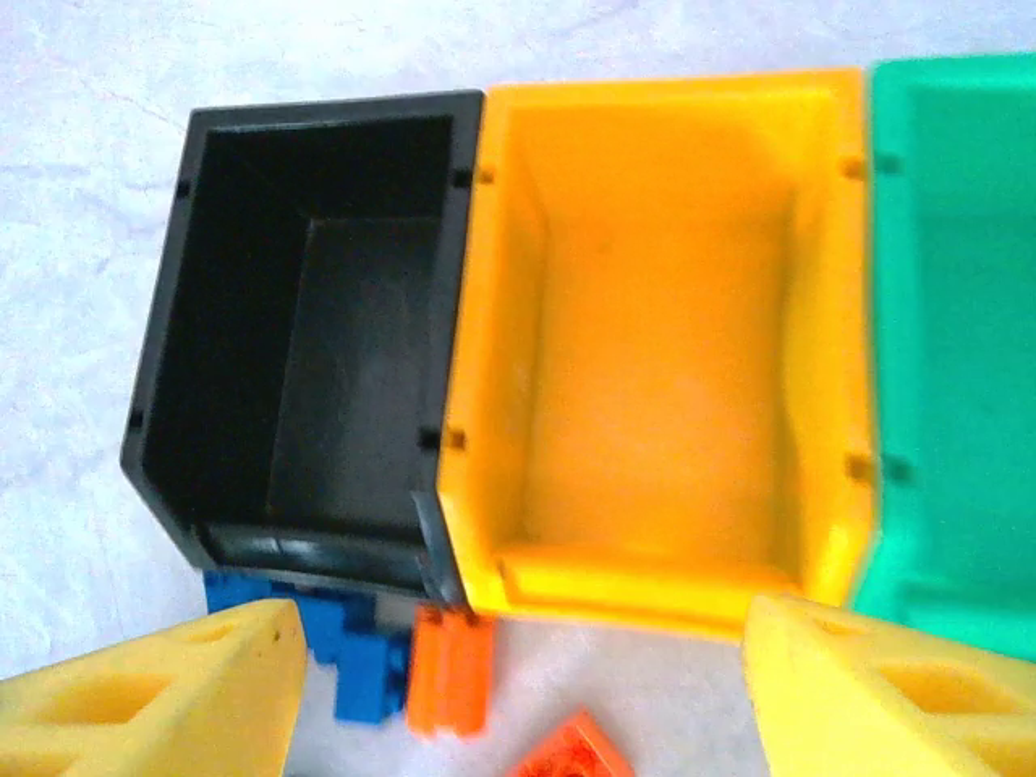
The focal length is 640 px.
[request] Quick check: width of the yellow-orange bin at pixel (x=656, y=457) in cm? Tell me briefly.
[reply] Best guess: 12 centimeters.
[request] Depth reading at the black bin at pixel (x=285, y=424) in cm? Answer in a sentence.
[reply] It's 30 centimeters away.
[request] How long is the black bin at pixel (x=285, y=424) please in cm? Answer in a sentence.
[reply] It comes to about 18 centimeters.
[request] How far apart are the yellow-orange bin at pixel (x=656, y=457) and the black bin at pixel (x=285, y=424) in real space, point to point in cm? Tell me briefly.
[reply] Approximately 17 centimeters.
